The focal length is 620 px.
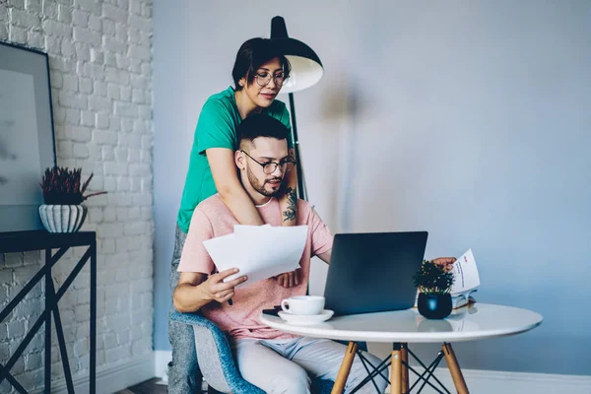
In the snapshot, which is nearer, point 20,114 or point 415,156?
point 20,114

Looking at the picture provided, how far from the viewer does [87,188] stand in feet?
9.97

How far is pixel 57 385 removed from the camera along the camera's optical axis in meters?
2.85

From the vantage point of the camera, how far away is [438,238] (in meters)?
3.08

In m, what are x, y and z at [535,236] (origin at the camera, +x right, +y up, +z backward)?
(1.14, -0.19, -2.96)

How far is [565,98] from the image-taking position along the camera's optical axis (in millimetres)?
2932

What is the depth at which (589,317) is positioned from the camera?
2.90 metres

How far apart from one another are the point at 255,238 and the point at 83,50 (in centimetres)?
197

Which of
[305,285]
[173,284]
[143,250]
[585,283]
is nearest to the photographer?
[305,285]

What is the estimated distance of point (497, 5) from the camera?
3.00 m

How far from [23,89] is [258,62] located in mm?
1120

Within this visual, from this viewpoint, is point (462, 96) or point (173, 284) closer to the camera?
point (173, 284)

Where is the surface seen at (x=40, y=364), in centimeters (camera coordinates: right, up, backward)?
(-113, -74, -276)

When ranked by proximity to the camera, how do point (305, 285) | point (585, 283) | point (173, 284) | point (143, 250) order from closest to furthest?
point (305, 285) < point (173, 284) < point (585, 283) < point (143, 250)

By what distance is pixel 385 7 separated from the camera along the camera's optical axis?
3.14 metres

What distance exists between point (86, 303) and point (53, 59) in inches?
46.0

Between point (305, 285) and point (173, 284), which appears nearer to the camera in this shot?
point (305, 285)

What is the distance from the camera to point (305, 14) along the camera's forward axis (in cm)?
327

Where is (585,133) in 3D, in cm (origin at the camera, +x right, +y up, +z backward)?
(135, 30, -291)

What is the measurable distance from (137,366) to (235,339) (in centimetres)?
176

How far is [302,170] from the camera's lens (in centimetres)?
300

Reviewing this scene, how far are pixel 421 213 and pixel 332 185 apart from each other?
473 millimetres

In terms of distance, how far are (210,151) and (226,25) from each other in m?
1.44
